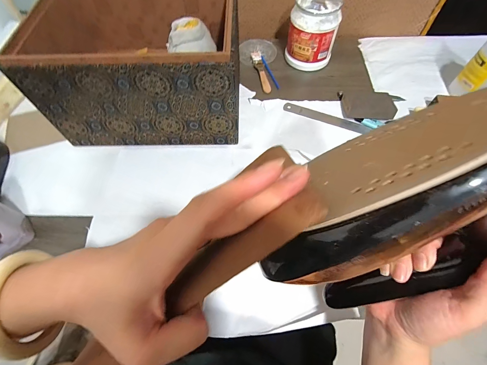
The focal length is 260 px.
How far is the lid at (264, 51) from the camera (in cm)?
68.3
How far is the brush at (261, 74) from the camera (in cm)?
65.2
